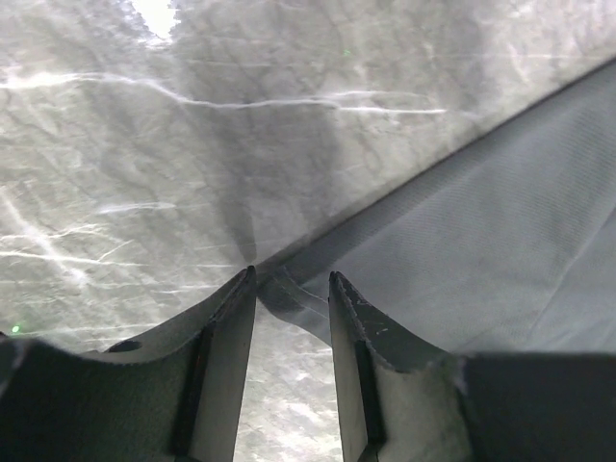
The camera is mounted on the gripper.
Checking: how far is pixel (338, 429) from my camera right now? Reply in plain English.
The camera sees pixel (338, 429) at a depth of 253 mm.
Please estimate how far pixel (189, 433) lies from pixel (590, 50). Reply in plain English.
The distance separating pixel (189, 433) and pixel (590, 50) is roughly 154 mm.
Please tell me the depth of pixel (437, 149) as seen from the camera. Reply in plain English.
The scene depth at pixel (437, 149) is 133 mm.
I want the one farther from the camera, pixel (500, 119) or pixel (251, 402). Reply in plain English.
Between pixel (500, 119) and pixel (251, 402), the object deeper in the scene is pixel (251, 402).
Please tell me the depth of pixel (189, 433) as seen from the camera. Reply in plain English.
In camera coordinates, pixel (189, 433) has a depth of 69 mm.
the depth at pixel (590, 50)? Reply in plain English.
The depth of pixel (590, 50) is 118 mm.
